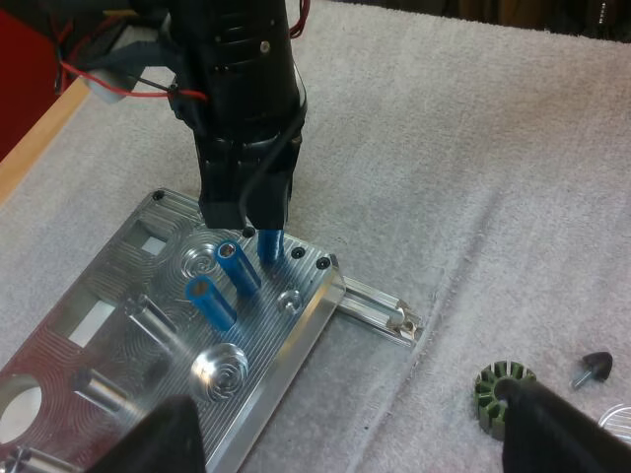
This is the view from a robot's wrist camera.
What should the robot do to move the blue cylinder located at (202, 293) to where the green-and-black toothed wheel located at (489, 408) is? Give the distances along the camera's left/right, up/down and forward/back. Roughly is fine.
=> 18 cm to the right, then 7 cm down, then 1 cm back
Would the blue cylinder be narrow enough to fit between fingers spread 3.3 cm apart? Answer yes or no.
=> yes
